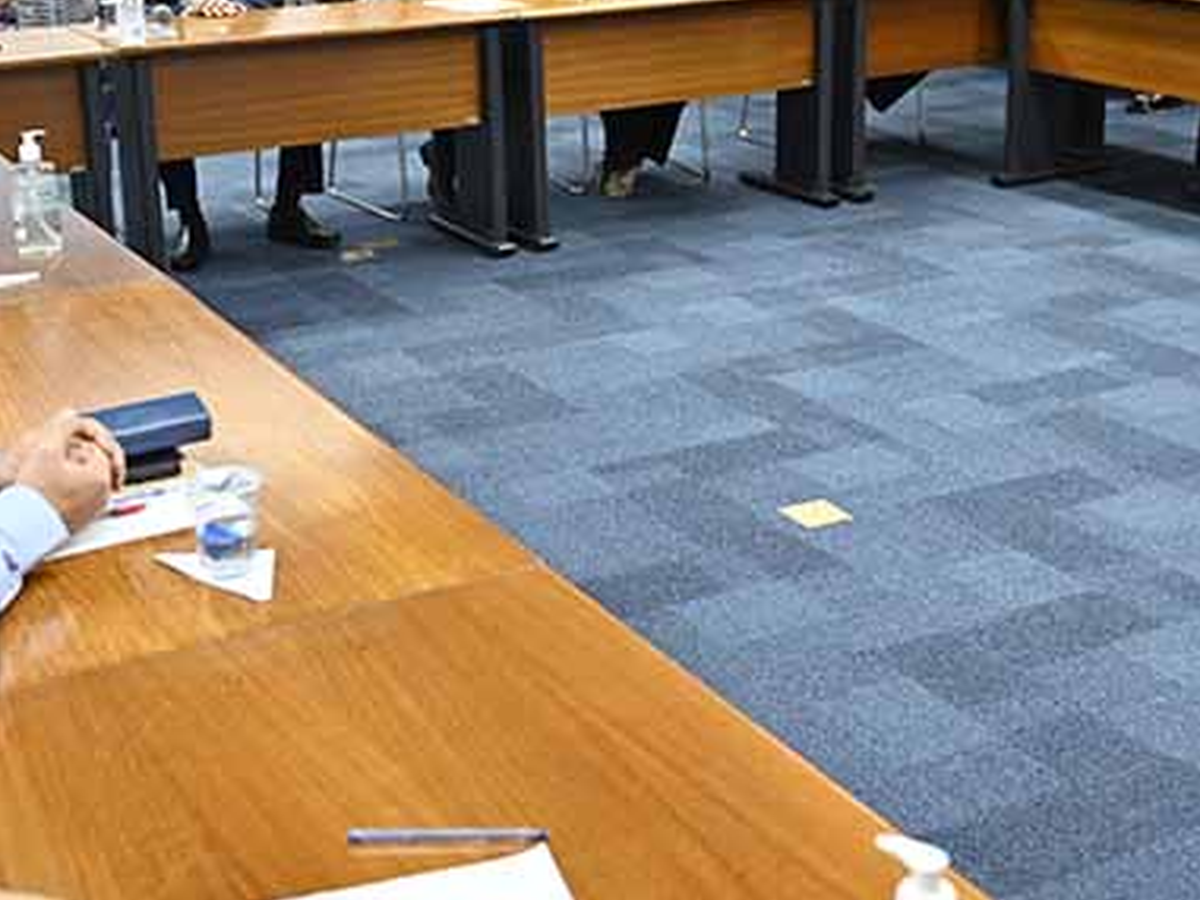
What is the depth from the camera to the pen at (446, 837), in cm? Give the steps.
Edges: (347, 837), (547, 836)
True span across the line of sight ≈ 15.5 cm
Span in the image = sqrt((547 - 347)^2 + (837 - 836)^2) = 200 px
Focal length ≈ 1930 px
Depth = focal length * true span / span in the image = 1930 * 15.5 / 200 = 149.6 cm
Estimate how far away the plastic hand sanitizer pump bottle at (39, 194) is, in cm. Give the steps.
Edges: (39, 131), (39, 259)
True span across the line of sight ≈ 22.4 cm
Span in the image = 259 - 131 = 128 px
Depth = focal length * true span / span in the image = 1930 * 22.4 / 128 = 337.8 cm
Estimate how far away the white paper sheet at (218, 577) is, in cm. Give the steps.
Edges: (155, 561), (276, 561)
True span across the line of sight ≈ 12.4 cm
Span in the image = 276 - 155 = 121 px
Depth = focal length * true span / span in the image = 1930 * 12.4 / 121 = 197.8 cm
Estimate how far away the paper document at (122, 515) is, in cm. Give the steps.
Edges: (60, 547), (195, 517)
True span across the line of sight ≈ 15.2 cm
Span in the image = sqrt((195 - 60)^2 + (547 - 517)^2) = 138 px
Depth = focal length * true span / span in the image = 1930 * 15.2 / 138 = 212.6 cm
